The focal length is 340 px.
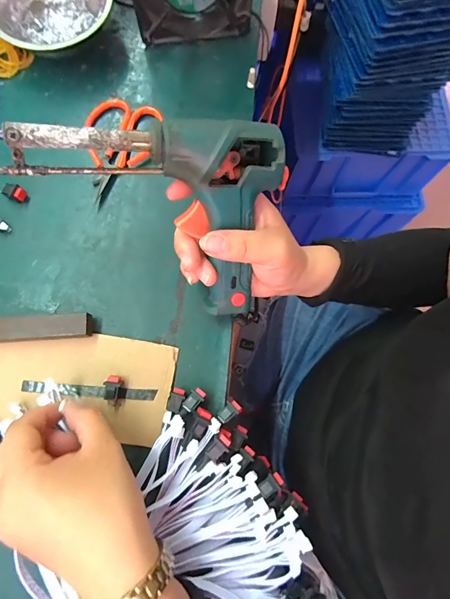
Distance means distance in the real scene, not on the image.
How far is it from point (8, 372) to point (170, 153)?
227mm

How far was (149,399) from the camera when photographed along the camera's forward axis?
0.281 metres

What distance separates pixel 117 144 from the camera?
0.204 meters

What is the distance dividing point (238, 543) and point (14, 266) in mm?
303

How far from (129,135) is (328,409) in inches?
11.81

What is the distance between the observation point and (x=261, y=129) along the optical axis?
21.7 cm

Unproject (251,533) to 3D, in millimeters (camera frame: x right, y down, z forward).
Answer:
(19, 178, 258)

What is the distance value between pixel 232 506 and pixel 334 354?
0.661ft

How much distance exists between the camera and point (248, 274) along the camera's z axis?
27.0 cm

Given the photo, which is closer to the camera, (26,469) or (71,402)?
(26,469)

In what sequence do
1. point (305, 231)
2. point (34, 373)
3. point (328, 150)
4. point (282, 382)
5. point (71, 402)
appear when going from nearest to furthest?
point (71, 402), point (34, 373), point (282, 382), point (328, 150), point (305, 231)

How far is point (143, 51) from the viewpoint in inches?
14.56

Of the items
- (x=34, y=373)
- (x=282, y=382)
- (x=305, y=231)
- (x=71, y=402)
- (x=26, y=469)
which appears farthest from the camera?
(x=305, y=231)

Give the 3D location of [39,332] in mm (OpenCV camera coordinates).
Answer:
(-155, 28, 276)

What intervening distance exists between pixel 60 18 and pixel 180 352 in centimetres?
39.2

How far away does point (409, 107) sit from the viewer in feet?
2.032

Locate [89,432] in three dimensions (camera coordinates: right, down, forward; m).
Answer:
(-0.090, 0.088, 0.221)

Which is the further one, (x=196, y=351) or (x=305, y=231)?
(x=305, y=231)

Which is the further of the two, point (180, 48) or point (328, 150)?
point (328, 150)

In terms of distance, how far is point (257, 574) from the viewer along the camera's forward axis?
10.57 inches

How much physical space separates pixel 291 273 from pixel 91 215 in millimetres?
198

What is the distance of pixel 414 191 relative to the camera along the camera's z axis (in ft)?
2.888

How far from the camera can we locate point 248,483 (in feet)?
0.858
